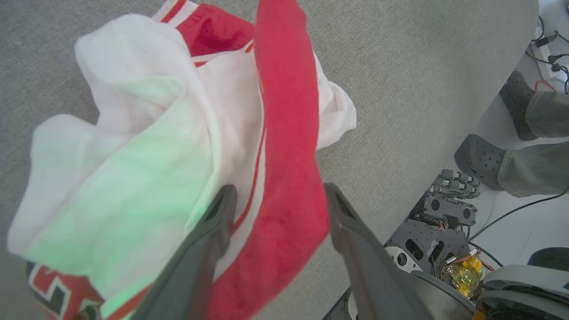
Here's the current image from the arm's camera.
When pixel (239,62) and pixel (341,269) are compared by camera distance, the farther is pixel (341,269).
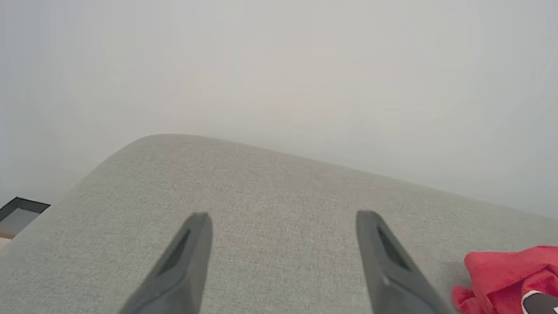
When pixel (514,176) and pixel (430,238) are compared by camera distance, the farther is pixel (514,176).
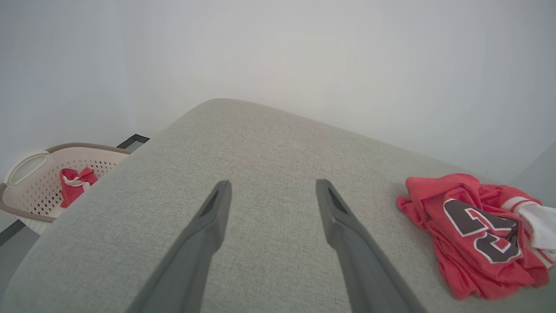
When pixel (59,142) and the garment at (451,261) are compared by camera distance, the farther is pixel (59,142).
